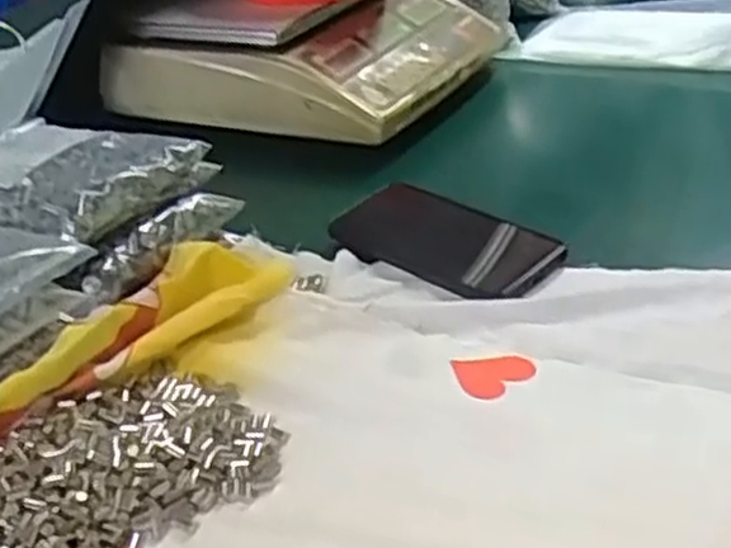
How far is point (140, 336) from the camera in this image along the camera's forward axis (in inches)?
21.38

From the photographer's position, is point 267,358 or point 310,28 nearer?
point 267,358

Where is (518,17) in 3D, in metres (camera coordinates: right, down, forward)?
(0.178, -0.299, 1.074)

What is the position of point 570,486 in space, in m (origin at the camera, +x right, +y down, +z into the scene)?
(0.098, 0.101, 0.430)

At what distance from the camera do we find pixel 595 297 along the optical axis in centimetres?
54.8

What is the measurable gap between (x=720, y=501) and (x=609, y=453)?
0.185ft

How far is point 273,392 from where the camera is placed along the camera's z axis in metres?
0.51

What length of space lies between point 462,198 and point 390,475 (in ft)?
1.81

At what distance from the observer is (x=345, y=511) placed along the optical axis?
0.43 meters

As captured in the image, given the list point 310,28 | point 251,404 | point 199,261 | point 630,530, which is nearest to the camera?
point 630,530

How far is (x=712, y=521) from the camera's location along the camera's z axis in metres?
0.40

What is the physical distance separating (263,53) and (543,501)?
0.50 m

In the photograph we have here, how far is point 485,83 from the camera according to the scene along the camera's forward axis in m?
0.95

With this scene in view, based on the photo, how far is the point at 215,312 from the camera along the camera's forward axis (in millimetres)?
554

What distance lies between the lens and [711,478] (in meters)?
0.42

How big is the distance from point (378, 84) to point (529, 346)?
1.164 ft

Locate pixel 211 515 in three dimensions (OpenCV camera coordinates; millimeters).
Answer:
(-75, 117, 440)

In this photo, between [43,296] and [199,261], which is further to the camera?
[199,261]

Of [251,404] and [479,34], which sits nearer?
[251,404]

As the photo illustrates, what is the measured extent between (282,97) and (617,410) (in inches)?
17.57

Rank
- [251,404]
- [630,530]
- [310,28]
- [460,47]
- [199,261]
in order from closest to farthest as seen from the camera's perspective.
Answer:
[630,530], [251,404], [199,261], [310,28], [460,47]

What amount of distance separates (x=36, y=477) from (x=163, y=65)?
491mm

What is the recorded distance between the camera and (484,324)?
540 mm
